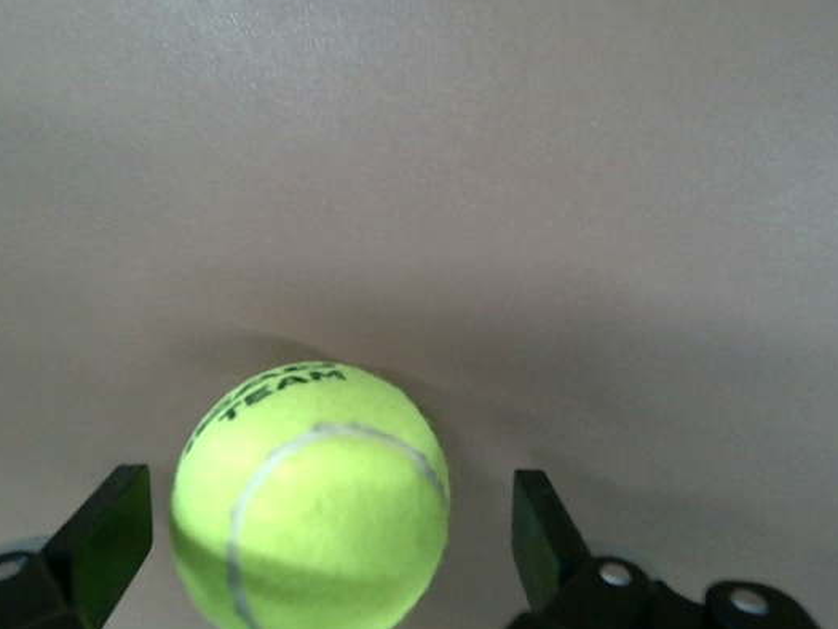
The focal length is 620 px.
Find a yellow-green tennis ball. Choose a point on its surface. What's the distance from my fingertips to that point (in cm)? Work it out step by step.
Where the fingertips would meet: at (336, 482), depth ≈ 16.4 cm
Yellow-green tennis ball: at (312, 490), depth ≈ 13.1 cm
Forward = object depth - fingertip depth = 13.1 - 16.4 = -3.3 cm
Right of the fingertips ≈ -0.3 cm
Down from the fingertips ≈ -1.0 cm
Total distance = √(forward² + right² + down²) = √((-3.3)² + (-0.3)² + (-1.0)²) = 3.5 cm
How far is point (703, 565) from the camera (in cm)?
18.5
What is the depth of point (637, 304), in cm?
17.6
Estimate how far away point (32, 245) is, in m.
0.179
